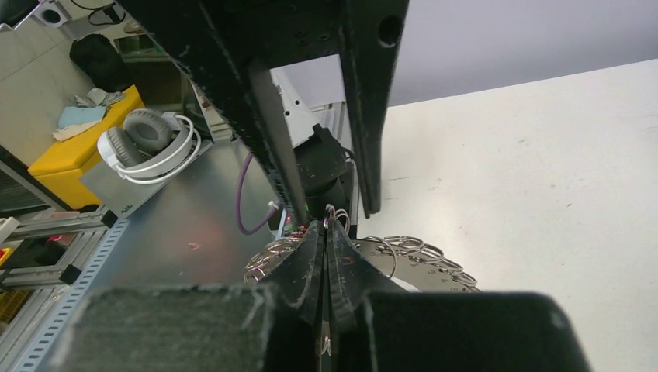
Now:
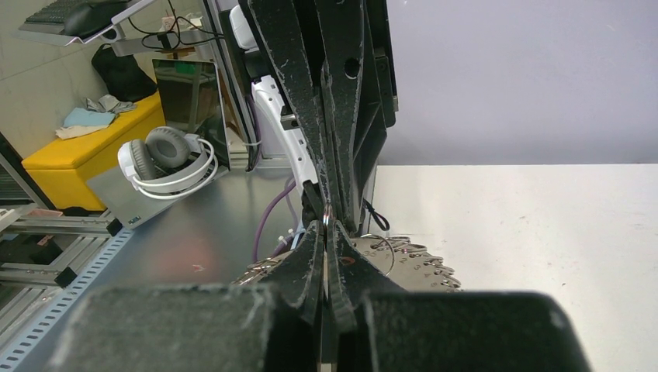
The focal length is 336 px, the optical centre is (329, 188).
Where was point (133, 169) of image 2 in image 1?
[115, 158]
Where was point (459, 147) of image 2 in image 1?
[449, 77]
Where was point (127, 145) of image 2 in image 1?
[105, 134]
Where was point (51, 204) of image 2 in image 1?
[67, 205]
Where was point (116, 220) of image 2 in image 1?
[110, 212]
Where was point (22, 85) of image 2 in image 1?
[6, 93]
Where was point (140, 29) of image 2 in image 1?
[84, 6]
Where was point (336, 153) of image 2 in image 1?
moved
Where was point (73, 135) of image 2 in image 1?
[70, 135]
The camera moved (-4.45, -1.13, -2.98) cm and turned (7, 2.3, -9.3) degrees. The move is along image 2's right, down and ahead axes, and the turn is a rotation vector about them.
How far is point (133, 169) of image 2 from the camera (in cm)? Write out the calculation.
Match in image 1: (115, 158)
Lens distortion: small
With the camera's turn undone = (115, 158) rotated by (-7, -2.3, 9.3) degrees = (102, 163)
Disparity in x = 102 − 133 = -31 px
Pixels from centre = 102 − 329 = -227 px
Depth = (focal length × move right − pixels from centre × move ahead) / disparity = (336 × (-4.45) − (-227) × (-2.98)) / (-31) = (-1495.2 − 676.46) / (-31) = -2171.66 / (-31) = 70.1 cm
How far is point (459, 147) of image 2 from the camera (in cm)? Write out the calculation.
Match in image 1: (449, 77)
Lens distortion: small
With the camera's turn undone = (449, 77) rotated by (-7, -2.3, 9.3) degrees = (443, 141)
Disparity in x = 443 − 459 = -16 px
Pixels from centre = 443 − 329 = 114 px
Depth = (focal length × move right − pixels from centre × move ahead) / disparity = (336 × (-4.45) − 114 × (-2.98)) / (-16) = (-1495.2 − (-339.72)) / (-16) = -1155.48 / (-16) = 72.2 cm
